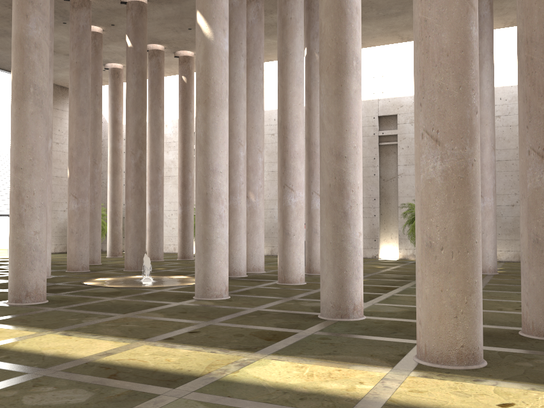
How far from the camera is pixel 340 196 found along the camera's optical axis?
34.1 ft

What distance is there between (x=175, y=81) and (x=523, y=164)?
28.7 meters

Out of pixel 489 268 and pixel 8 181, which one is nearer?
pixel 489 268

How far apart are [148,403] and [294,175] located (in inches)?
458

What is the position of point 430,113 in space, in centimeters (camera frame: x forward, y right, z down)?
(713, 196, -112)

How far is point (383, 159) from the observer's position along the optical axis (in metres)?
29.5

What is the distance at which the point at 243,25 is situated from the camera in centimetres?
1929

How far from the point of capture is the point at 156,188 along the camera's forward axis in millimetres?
27152

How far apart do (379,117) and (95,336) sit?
23.5 m

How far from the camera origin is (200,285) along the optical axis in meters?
13.1

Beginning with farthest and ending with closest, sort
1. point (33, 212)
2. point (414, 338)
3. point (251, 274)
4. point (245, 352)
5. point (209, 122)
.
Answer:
point (251, 274) → point (209, 122) → point (33, 212) → point (414, 338) → point (245, 352)

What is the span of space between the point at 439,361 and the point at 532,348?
6.28ft

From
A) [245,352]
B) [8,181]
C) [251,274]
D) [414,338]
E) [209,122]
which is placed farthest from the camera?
[8,181]

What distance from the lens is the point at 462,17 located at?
7066 millimetres

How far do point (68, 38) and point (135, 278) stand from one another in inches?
546

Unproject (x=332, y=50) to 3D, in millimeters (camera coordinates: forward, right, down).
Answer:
(10526, 1124, -2844)

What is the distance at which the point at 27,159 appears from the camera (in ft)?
40.1

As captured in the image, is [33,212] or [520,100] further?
[33,212]

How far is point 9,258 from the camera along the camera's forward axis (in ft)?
40.2

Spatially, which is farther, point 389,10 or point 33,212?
point 389,10

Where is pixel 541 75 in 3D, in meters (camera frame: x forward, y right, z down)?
(8.84, 4.12, -1.98)

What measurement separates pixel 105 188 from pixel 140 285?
22.1 meters

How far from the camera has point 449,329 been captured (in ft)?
22.7
